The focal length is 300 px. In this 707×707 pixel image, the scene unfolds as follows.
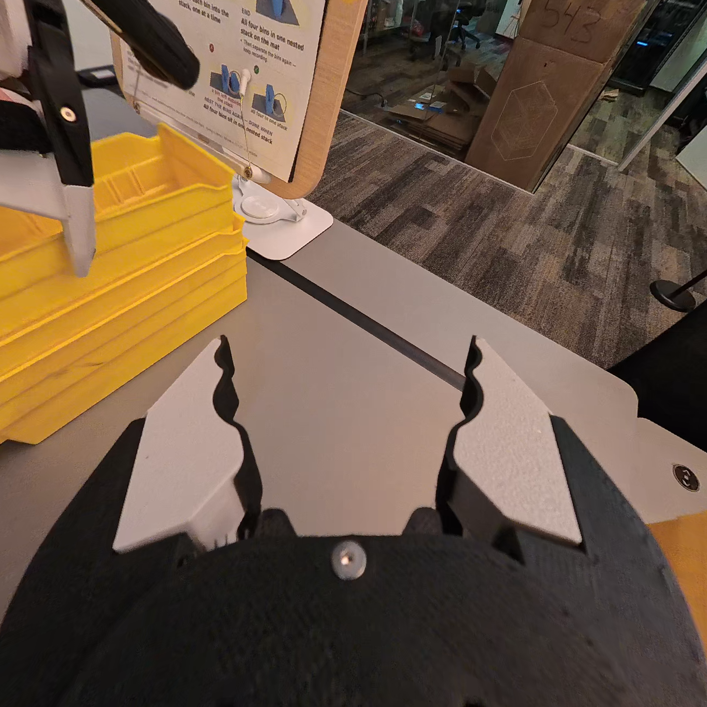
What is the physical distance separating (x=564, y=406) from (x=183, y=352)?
1.654 ft

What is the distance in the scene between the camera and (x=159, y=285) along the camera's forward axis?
0.279m

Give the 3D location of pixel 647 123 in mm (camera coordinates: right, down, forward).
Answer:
(3574, -2787, 3601)

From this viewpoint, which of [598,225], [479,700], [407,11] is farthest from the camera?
[407,11]

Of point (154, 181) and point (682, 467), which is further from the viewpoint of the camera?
point (682, 467)

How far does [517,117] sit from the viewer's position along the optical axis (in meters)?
1.992

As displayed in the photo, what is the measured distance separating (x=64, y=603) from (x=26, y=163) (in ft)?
0.777

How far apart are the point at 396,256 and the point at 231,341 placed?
12.27 inches

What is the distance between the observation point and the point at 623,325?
158.7 cm

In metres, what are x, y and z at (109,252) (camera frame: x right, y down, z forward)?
(-0.187, -0.077, 0.228)

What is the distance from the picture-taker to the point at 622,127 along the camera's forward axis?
3.420m

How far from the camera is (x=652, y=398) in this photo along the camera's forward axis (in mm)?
548

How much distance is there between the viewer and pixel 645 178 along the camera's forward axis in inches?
107.25

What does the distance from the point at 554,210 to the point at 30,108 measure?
107.78 inches

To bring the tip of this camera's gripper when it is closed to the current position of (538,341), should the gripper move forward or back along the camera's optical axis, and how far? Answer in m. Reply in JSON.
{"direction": "forward", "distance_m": 0.310}

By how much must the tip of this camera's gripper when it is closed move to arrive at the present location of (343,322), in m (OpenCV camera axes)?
(-0.013, -0.031, 0.272)

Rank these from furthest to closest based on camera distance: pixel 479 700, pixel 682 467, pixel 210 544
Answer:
pixel 682 467 > pixel 210 544 > pixel 479 700

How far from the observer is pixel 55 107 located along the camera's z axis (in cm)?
15.7

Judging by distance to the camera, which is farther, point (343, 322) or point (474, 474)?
point (343, 322)

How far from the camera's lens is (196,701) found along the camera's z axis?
0.037 m

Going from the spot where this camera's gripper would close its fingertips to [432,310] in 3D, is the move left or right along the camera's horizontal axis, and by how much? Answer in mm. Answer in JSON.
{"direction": "right", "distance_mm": 124}

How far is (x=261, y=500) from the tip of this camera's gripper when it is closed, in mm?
229

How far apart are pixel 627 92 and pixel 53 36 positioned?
6.645 meters

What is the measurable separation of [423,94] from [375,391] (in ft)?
11.141

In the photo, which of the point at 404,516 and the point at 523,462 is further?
the point at 404,516

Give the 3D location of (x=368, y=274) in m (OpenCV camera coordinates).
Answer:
(0.024, -0.130, 0.485)

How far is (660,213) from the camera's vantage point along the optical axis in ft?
7.820
